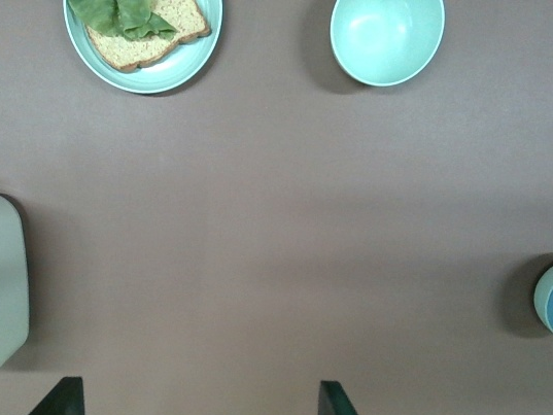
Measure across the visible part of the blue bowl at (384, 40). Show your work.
Real size ~ 12.8 cm
Edge pixels: (332, 43), (439, 43)
Size in pixels = 439 - 332 = 107 px
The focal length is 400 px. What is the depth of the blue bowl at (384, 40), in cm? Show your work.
Depth = focal length * real size / size in pixels = 400 * 12.8 / 107 = 47.9 cm
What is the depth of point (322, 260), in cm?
60.3
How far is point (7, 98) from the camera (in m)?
0.54
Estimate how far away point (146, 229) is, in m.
0.59
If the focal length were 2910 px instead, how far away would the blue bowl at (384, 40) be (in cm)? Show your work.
Depth = focal length * real size / size in pixels = 2910 * 12.8 / 107 = 348.1 cm
